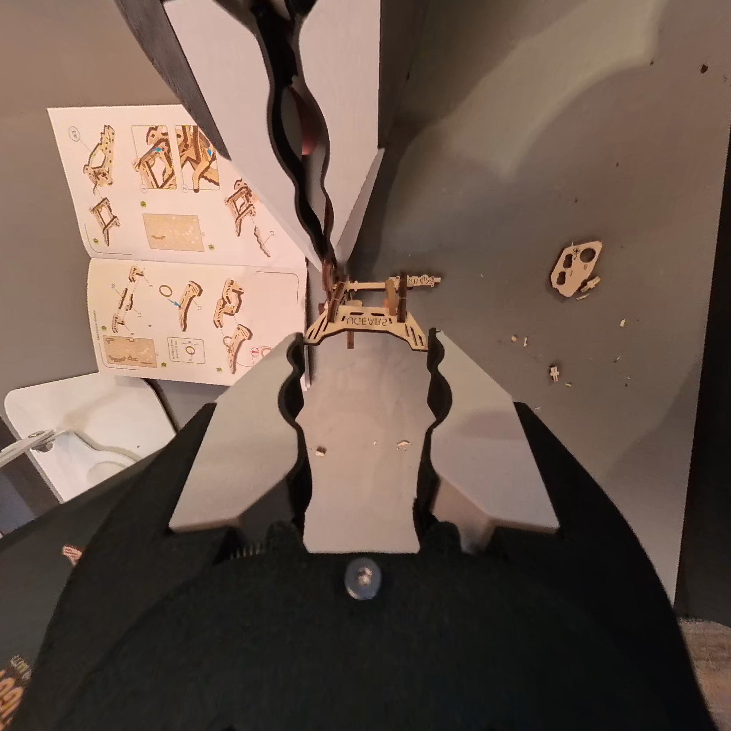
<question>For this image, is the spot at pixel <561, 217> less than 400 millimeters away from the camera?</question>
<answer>yes</answer>
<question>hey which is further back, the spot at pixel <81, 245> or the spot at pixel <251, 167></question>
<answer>the spot at pixel <81, 245></answer>
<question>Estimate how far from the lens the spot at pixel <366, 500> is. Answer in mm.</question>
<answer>269 millimeters</answer>
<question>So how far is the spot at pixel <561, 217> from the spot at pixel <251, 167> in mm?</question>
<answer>167 millimeters</answer>
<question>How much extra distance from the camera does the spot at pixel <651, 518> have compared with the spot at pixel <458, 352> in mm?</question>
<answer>119 millimeters</answer>
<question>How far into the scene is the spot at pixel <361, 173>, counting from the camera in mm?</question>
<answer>121 millimeters</answer>
